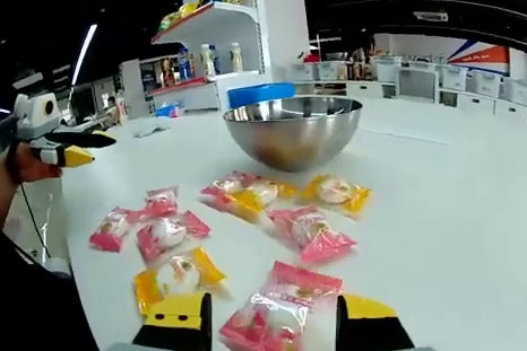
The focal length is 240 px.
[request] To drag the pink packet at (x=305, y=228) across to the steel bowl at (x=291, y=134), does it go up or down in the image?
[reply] up
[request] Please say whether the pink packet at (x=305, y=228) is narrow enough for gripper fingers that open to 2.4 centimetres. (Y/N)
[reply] N
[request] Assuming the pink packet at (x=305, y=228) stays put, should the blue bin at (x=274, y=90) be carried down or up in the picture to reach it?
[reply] down
